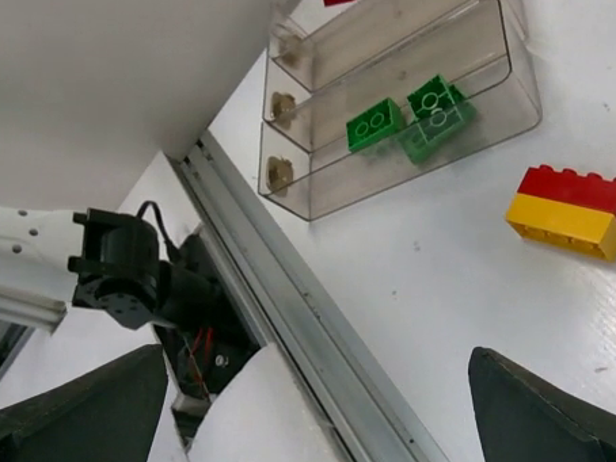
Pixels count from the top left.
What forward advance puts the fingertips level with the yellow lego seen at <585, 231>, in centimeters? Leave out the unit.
14
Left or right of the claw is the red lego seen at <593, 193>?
right
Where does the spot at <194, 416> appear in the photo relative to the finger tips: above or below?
below
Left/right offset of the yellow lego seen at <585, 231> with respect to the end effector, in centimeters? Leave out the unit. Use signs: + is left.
-15
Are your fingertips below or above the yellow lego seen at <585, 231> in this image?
below
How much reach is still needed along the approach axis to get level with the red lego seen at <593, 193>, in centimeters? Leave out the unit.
16
